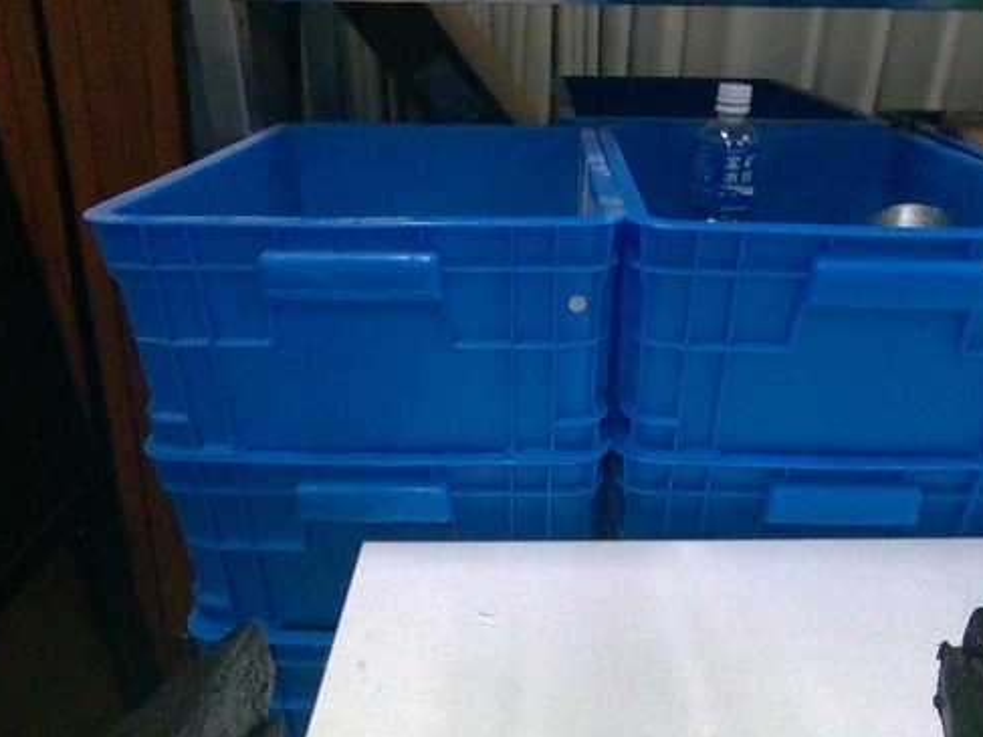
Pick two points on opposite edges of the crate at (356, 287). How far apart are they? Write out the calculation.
Real span ≈ 29.0 cm
Endpoints: (119, 284), (609, 292)
Apparent span = sqrt((609 - 119)^2 + (292 - 284)^2) = 490 px
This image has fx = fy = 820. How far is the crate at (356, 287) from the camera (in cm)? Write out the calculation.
Distance from the camera = focal length * real span / apparent span = 820 * 29.0 / 490 = 48.5 cm
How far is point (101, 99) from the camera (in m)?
0.798
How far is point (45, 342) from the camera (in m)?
0.913
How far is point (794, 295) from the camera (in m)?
0.490
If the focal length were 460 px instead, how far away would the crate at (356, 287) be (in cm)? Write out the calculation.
Distance from the camera = focal length * real span / apparent span = 460 * 29.0 / 490 = 27.2 cm
